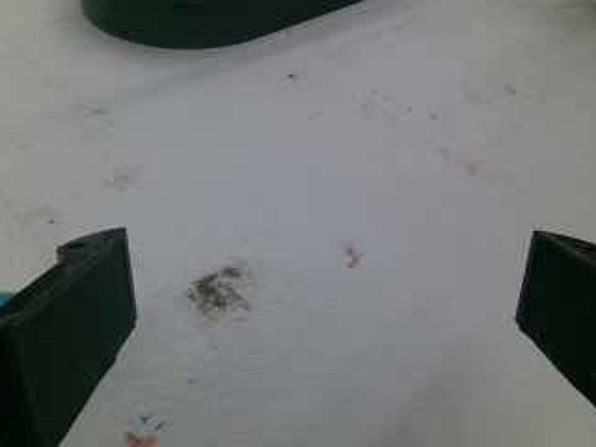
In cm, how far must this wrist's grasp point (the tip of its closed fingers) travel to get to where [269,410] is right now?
5.5

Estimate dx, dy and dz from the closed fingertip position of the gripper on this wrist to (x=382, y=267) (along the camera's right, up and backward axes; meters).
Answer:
(0.029, -0.011, -0.054)

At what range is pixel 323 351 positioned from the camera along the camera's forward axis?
5.57 inches

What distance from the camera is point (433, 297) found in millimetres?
162

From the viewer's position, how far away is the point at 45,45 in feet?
0.816

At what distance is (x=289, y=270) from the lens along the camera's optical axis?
0.161 m

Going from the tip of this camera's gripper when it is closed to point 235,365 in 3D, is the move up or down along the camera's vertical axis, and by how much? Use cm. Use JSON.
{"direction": "down", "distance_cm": 4.0}

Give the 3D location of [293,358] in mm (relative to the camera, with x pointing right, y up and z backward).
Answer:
(-2, -46, -138)

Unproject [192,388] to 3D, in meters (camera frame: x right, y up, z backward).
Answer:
(-0.034, -0.053, -0.128)

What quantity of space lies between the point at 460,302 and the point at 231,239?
9.5 cm

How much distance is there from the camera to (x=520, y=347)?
5.99 inches

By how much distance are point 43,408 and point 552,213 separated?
0.720ft

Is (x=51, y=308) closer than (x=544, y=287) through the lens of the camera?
Yes

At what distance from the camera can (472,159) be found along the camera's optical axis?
0.729 ft

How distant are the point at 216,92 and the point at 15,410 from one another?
20.9 cm

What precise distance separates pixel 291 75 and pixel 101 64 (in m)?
0.117

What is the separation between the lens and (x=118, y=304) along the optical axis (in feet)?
0.278

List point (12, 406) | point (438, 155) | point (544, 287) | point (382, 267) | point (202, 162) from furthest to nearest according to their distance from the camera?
point (438, 155)
point (202, 162)
point (382, 267)
point (544, 287)
point (12, 406)

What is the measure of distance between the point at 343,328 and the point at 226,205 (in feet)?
0.243

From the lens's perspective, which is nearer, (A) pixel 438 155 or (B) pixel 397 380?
(B) pixel 397 380

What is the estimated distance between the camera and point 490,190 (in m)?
0.207

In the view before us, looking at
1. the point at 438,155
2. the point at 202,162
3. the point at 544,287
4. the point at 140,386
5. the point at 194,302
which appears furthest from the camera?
the point at 438,155

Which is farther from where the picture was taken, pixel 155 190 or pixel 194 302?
pixel 155 190

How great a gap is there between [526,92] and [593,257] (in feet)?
0.784

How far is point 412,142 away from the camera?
0.741 feet

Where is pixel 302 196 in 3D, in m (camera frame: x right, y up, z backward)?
(0.002, 0.013, -0.189)

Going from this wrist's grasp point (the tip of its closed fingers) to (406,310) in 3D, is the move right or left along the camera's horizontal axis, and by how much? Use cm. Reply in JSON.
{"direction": "right", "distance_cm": 3.6}
